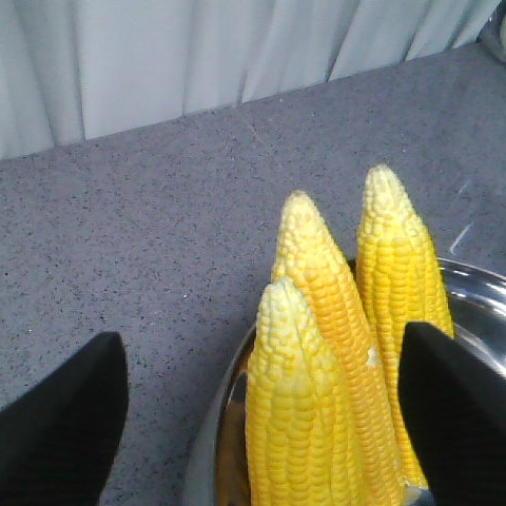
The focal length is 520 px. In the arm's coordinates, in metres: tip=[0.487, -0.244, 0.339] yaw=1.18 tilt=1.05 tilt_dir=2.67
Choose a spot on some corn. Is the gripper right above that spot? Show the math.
Corn: at (303, 452)
Going straight down, the gripper lands at: (208, 487)
Offset right in the image ~ 0.032 m
Offset up in the image ~ 0.006 m
Image right, in the arm's axes = (cos(yaw), sin(yaw)) = (cos(1.18), sin(1.18)) = (0.381, 0.925)
Image up, in the arm's axes = (-sin(yaw), cos(yaw)) = (-0.925, 0.381)
Move = offset right * image right + offset up * image up = 0.032 * (0.381, 0.925) + 0.006 * (-0.925, 0.381) = (0.007, 0.032) m
Target = tip + move = (0.487, -0.244) + (0.007, 0.032) = (0.494, -0.212) m
Distance to move = sqrt(0.007**2 + 0.032**2) = 0.033 m
Lined up (within 0.02 m)? 0.033 >= 0.02, so no
